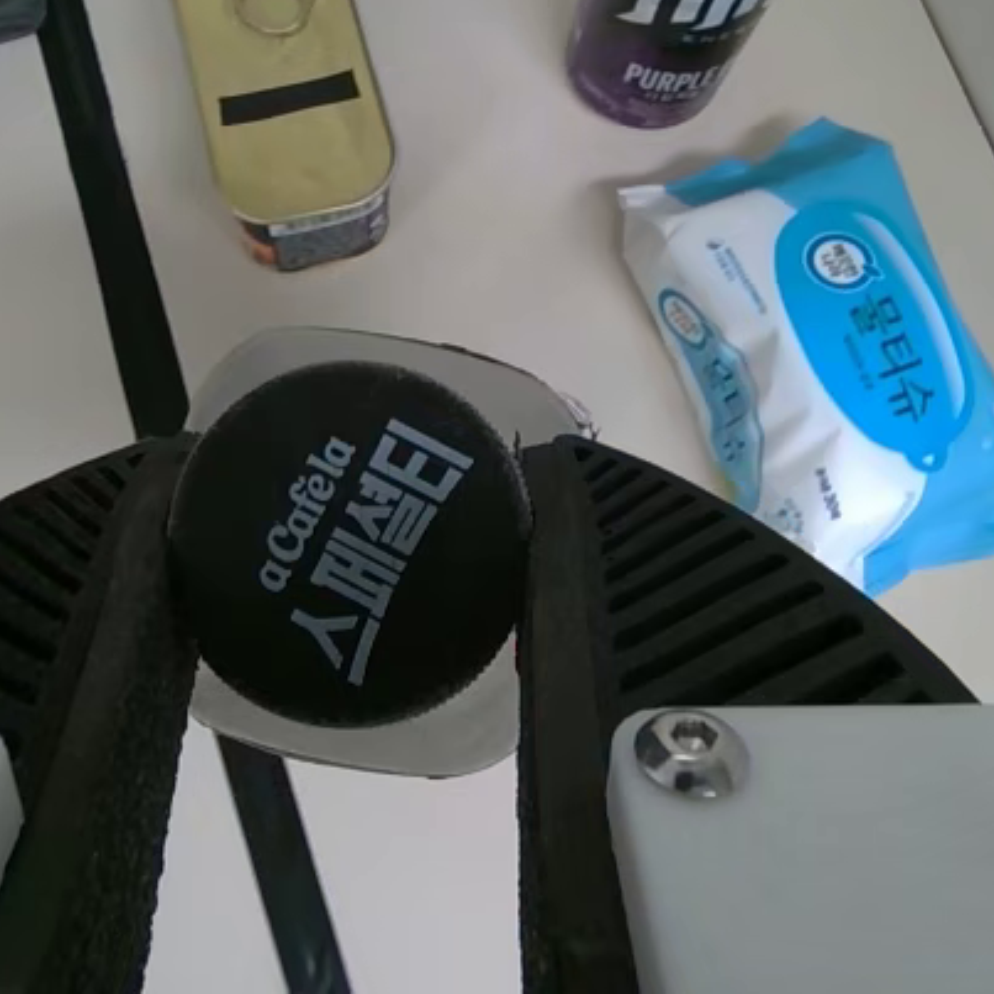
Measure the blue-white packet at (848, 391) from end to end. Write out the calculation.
Physical size ≈ 14.3 cm
Endpoints: (733, 161), (935, 565)
Apparent size = √((935 - 733)² + (565 - 161)²) = 452 px
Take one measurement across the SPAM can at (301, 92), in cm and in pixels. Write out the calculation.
Physical size ≈ 5.5 cm
Endpoints: (202, 117), (374, 74)
Apparent size = √((374 - 202)² + (117 - 74)²) = 177 px
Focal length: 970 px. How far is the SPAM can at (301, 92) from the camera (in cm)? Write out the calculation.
Distance = focal length × physical size / apparent size = 970 × 5.5 / 177 = 30.1 cm
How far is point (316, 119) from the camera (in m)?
0.296
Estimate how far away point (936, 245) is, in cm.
34.8
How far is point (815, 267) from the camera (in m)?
0.284
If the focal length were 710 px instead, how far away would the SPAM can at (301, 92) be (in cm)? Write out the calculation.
Distance = focal length × physical size / apparent size = 710 × 5.5 / 177 = 22.1 cm
